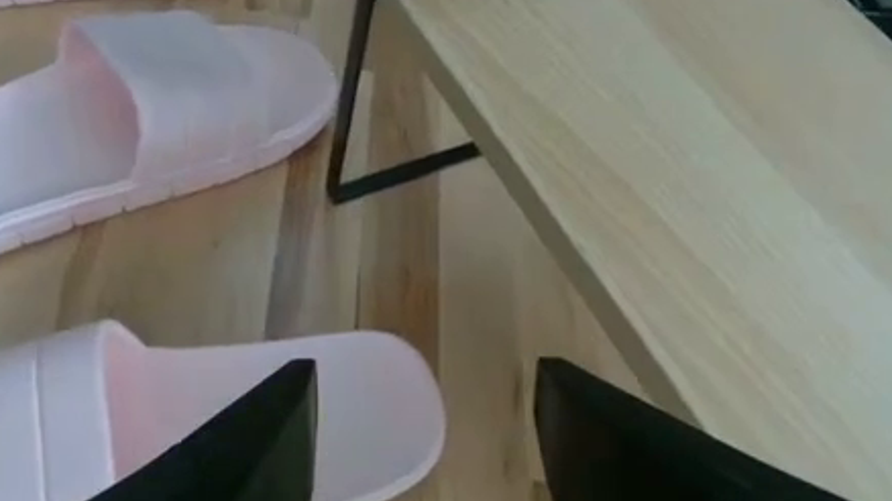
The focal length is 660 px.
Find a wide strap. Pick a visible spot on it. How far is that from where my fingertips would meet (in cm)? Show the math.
Where the fingertips would meet: at (438, 384), depth ~ 10.9 cm
Wide strap: at (182, 66), depth ~ 32.2 cm
Ahead = object depth - fingertip depth = 32.2 - 10.9 = 21.3 cm
Right of the fingertips ~ -10.5 cm
Down from the fingertips ~ -11.9 cm
Total distance = sqrt(ahead**2 + right**2 + down**2) = sqrt(21.3**2 + (-10.5)**2 + (-11.9)**2) = 26.6 cm
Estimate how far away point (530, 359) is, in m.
0.342
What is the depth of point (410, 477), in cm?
27.5
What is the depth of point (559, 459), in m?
0.095
